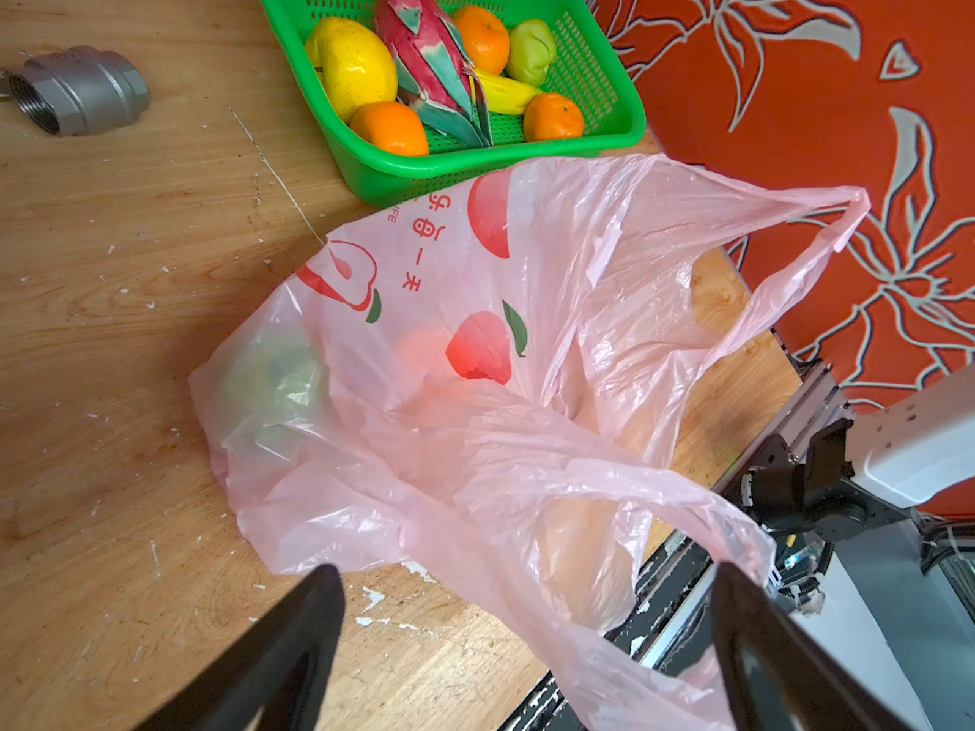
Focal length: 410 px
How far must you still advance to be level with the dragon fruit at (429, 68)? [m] 0.401 m
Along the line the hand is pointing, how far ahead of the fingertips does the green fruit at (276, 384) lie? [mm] 147 mm
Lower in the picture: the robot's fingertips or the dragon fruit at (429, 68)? the robot's fingertips
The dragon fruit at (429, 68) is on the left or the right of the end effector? left
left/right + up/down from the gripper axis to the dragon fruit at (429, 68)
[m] 0.087 m left / 0.137 m up
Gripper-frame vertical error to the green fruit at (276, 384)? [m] 0.038 m down
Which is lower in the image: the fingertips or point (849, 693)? point (849, 693)
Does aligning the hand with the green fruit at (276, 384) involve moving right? no
